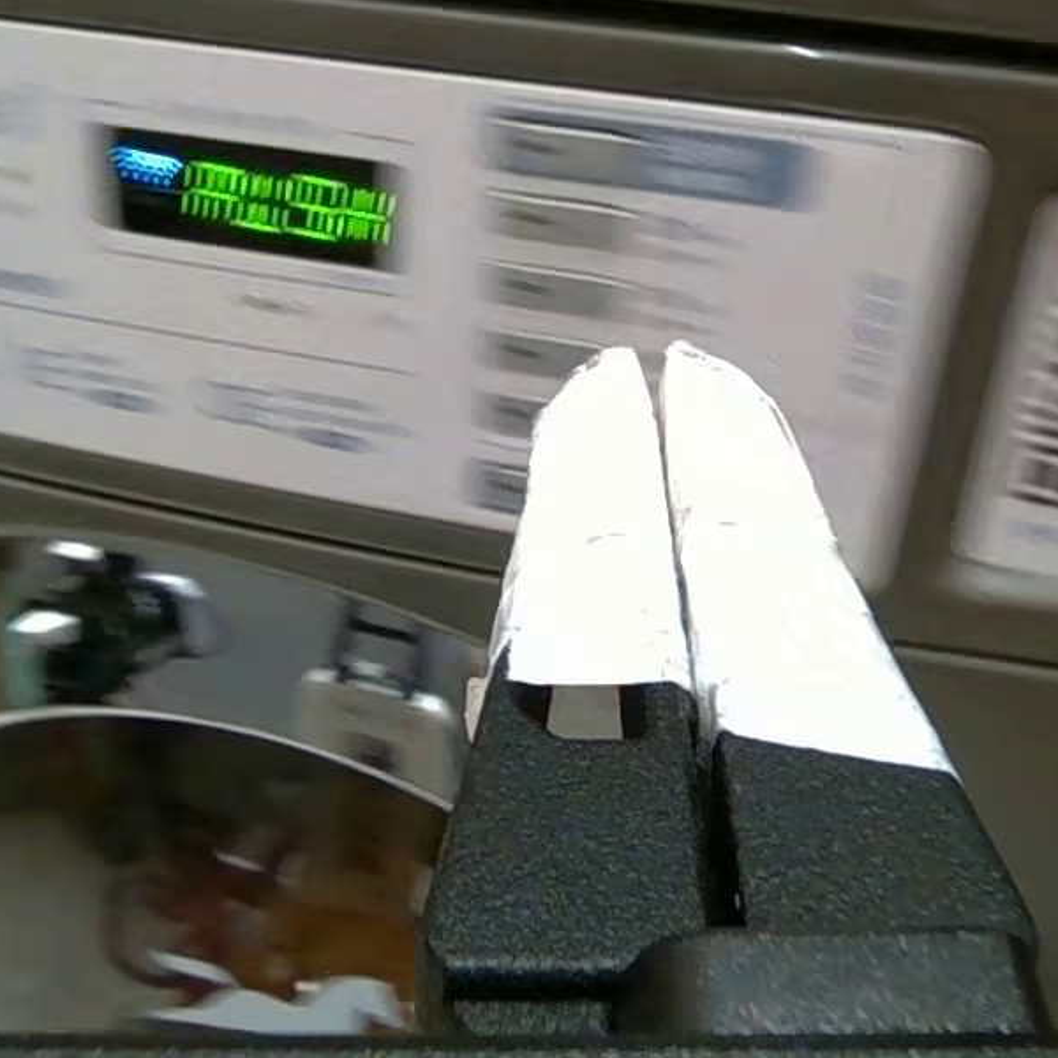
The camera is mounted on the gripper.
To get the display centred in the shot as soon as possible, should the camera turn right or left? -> Left.
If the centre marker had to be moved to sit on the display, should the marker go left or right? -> Left.
